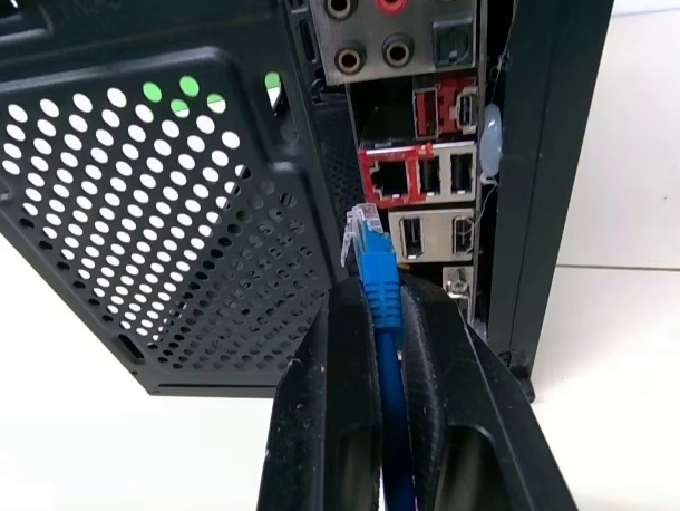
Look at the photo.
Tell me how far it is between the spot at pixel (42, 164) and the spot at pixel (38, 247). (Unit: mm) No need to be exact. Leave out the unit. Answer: 39
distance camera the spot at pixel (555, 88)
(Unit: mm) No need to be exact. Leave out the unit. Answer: 96
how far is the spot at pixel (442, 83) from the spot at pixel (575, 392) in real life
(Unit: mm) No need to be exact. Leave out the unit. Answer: 159
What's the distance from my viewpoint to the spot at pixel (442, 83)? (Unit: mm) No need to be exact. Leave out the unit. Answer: 107
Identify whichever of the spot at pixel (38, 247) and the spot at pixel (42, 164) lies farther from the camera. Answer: spot at pixel (38, 247)
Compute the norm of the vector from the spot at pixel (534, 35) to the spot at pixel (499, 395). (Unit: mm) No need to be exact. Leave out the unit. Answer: 72
